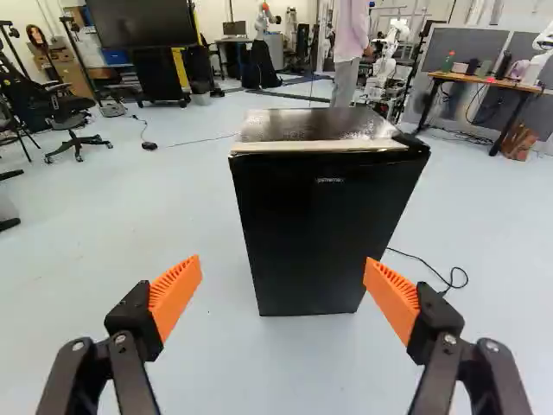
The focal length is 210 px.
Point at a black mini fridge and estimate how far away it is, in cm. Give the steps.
Position in the image: (323, 234)
Opposite edges: (239, 215), (406, 204)
Size in the image = √((406 - 239)² + (215 - 204)²) = 167 px
True size ≈ 45.8 cm
Distance from the camera = focal length · true size / size in the image = 210 · 45.8 / 167 = 57.6 cm
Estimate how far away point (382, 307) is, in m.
0.153
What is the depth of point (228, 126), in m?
3.185
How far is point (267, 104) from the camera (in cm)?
429.1
